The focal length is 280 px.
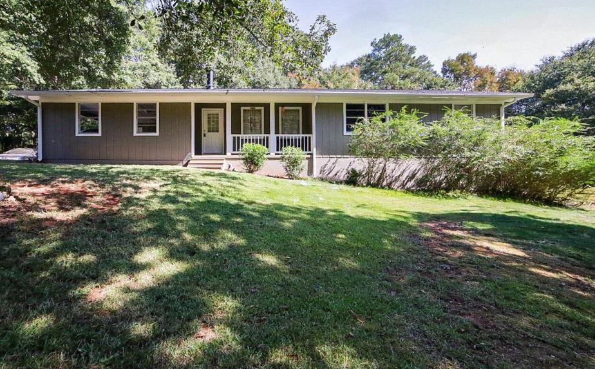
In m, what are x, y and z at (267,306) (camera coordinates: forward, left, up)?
(2.13, 0.24, -0.91)

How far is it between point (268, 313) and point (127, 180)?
4519mm

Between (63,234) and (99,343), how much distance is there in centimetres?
186

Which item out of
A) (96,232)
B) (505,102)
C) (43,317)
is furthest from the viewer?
(505,102)

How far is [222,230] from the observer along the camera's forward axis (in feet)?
11.7

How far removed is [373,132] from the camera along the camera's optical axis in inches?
398

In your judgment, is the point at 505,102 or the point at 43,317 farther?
the point at 505,102

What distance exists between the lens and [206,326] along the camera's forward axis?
5.95ft

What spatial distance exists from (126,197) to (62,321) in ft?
9.55

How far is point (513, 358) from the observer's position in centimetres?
192

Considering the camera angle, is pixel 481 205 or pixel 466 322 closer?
pixel 466 322

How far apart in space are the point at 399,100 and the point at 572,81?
61.6 feet

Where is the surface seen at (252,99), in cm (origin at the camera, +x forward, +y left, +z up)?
(1064, 183, 330)

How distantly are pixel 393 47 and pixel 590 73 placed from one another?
20154 millimetres

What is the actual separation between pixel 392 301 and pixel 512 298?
112 cm

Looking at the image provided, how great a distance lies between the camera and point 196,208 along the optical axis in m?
4.22

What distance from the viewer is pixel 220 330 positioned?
5.90 feet

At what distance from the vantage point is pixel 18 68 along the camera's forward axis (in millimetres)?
12228

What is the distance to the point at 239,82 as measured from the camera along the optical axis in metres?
20.0

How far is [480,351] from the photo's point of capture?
1935 millimetres

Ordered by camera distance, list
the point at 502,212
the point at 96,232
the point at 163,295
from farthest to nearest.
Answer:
the point at 502,212 > the point at 96,232 > the point at 163,295

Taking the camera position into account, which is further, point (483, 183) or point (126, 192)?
point (483, 183)

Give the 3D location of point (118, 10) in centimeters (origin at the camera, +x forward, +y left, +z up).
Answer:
(854, 600, 582)
